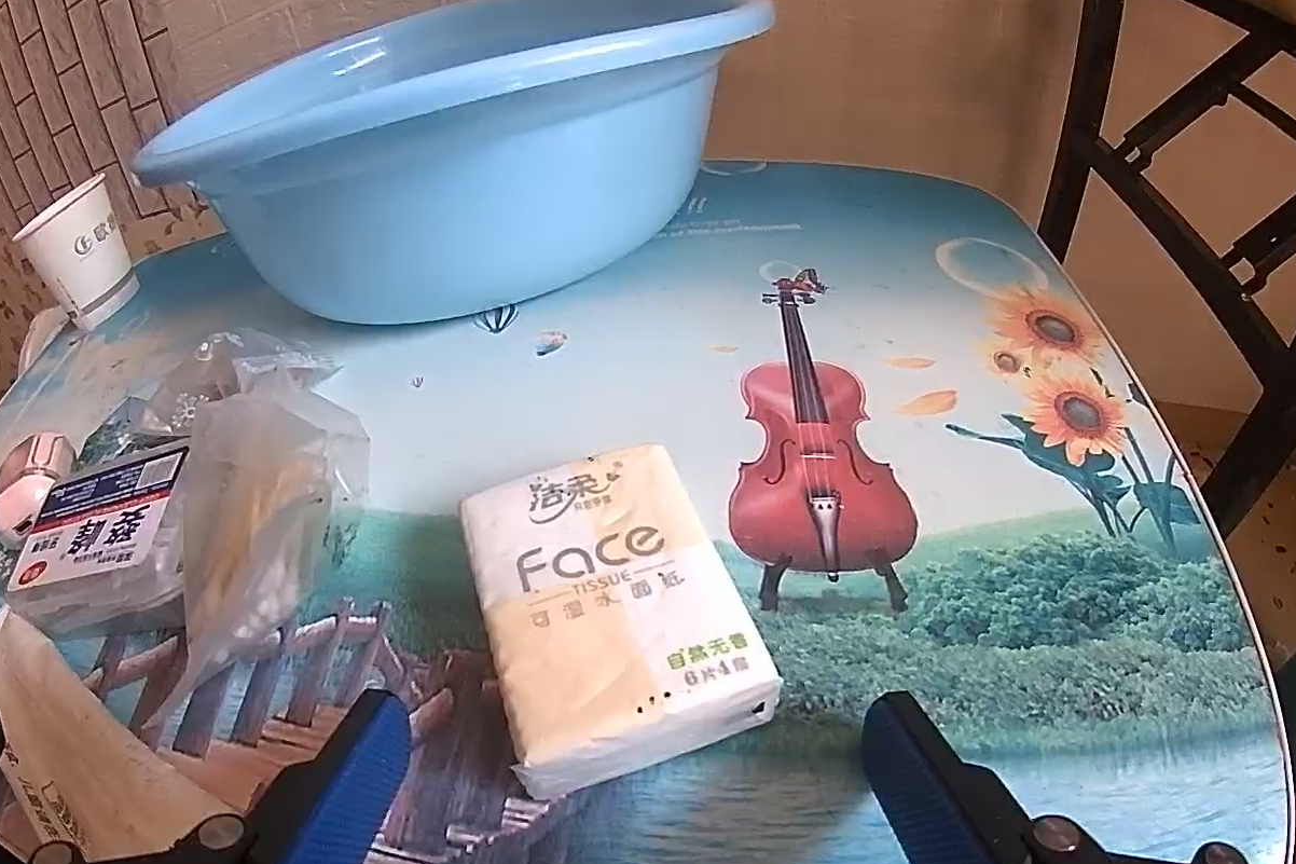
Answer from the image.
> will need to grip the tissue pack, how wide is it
Just about 4.5 cm.
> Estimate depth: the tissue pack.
Estimated at 11.8 cm.
